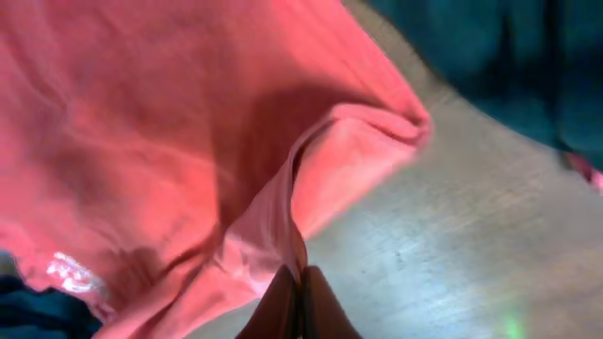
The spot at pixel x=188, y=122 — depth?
179 mm
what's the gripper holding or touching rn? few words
a fold of pinkish-red fabric
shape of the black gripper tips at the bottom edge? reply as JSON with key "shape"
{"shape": "narrow and tapered"}
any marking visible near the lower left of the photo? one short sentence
There's a small whitish patterned patch on the red fabric there.
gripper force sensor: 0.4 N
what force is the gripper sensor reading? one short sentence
The gripper force sensor reads 0.4 N.
